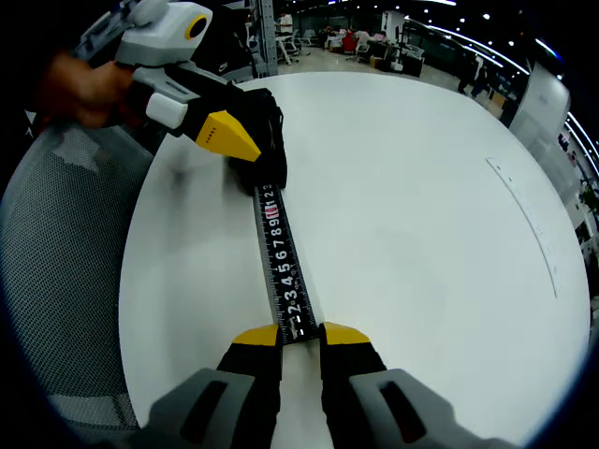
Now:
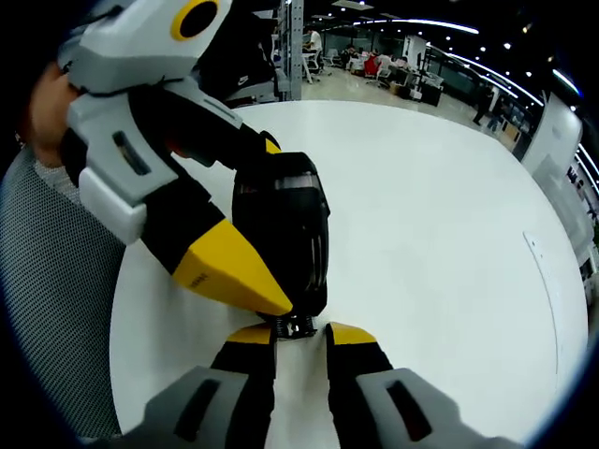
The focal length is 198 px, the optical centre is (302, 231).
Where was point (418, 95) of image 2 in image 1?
[399, 67]
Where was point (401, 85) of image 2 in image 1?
[380, 58]
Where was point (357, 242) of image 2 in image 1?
[314, 152]
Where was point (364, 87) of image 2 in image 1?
[344, 63]
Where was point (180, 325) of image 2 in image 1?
[186, 219]
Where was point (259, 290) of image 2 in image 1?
[240, 138]
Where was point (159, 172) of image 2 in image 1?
[192, 94]
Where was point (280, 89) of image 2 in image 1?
[258, 71]
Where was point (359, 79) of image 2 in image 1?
[339, 56]
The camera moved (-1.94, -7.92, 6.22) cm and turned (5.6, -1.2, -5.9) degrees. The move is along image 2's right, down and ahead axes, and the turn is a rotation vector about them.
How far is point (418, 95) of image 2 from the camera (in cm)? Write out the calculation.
In image 1: (399, 67)
Lens distortion: too large to triangulate
Estimated depth ≈ 300.6 cm
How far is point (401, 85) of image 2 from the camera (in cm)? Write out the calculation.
In image 1: (380, 58)
Lens distortion: too large to triangulate
Estimated depth ≈ 299.4 cm
